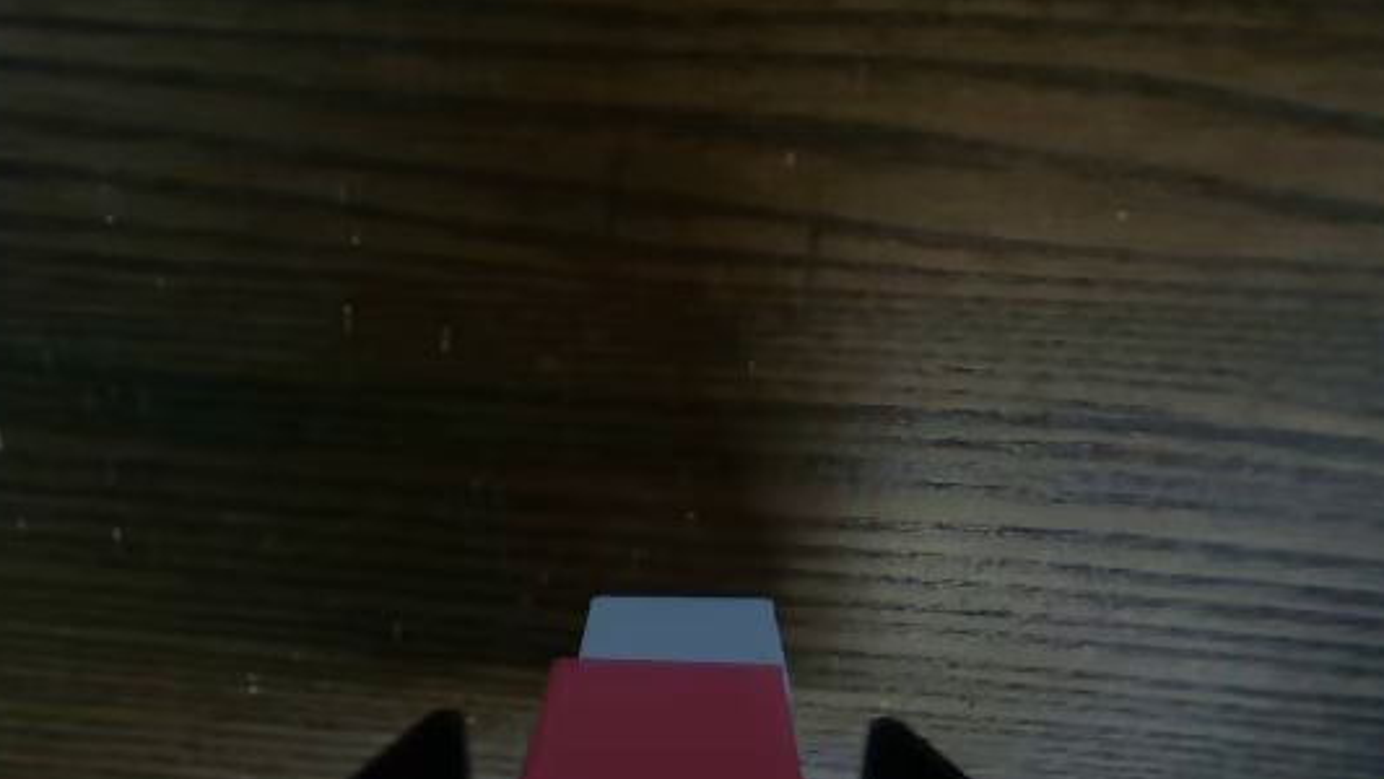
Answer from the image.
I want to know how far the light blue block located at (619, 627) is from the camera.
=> 11.1 centimetres
